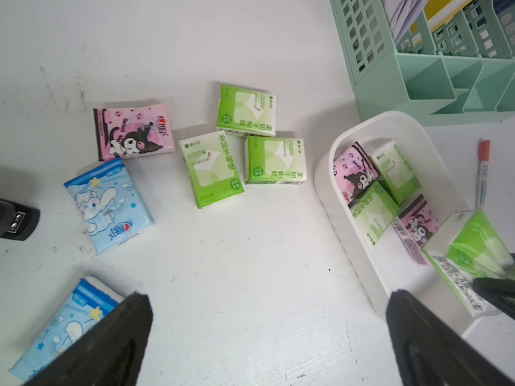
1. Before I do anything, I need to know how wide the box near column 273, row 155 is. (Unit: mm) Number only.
53
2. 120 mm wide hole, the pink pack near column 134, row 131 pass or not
yes
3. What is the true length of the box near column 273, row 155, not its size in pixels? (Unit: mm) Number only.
74
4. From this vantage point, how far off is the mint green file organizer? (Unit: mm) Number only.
389
